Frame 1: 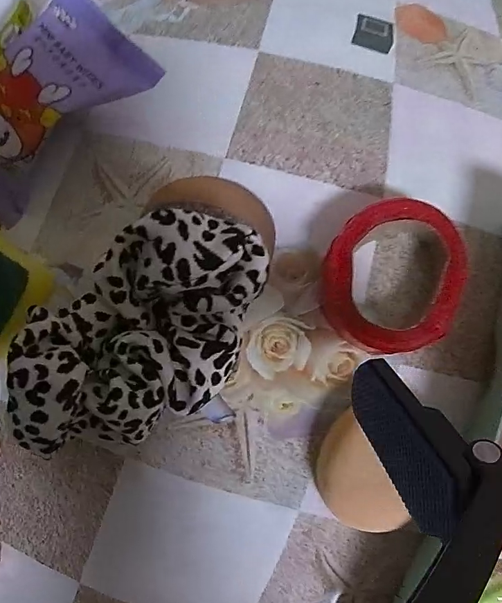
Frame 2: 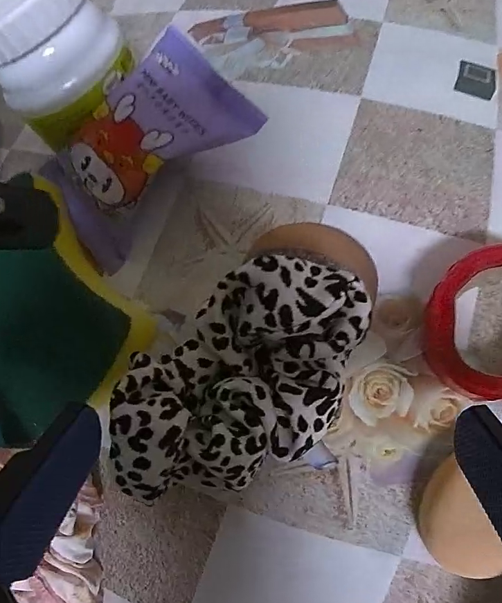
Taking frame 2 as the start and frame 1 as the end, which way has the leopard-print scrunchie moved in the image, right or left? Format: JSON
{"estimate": "left"}
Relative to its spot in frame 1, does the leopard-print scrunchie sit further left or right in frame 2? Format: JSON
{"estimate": "right"}
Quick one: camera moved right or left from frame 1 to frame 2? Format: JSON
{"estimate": "left"}
